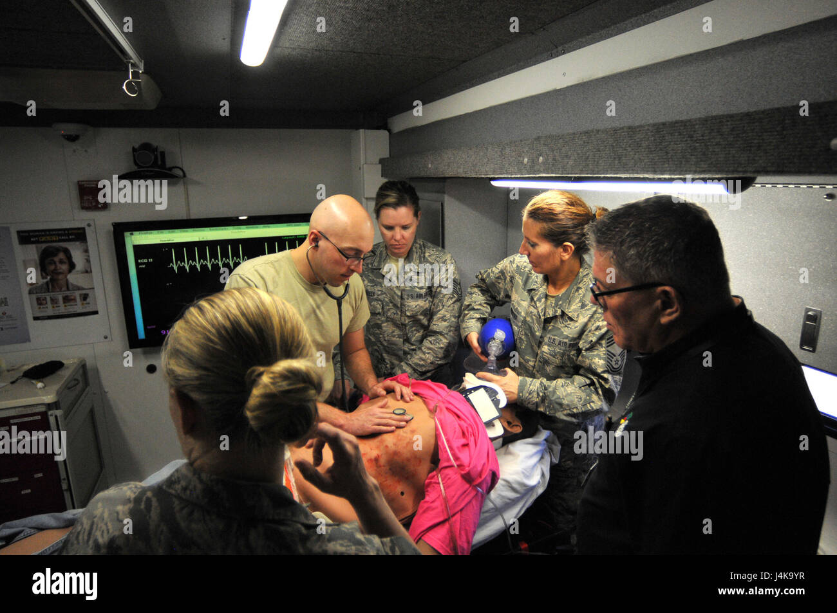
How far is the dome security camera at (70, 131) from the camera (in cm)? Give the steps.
Edge pixels: (52, 128), (88, 129)
True size ≈ 21.9 cm
Size in pixels = √((88 - 52)² + (129 - 128)²) = 36 px
Focal length ≈ 430 px
Distance = focal length · true size / size in pixels = 430 · 21.9 / 36 = 261.6 cm
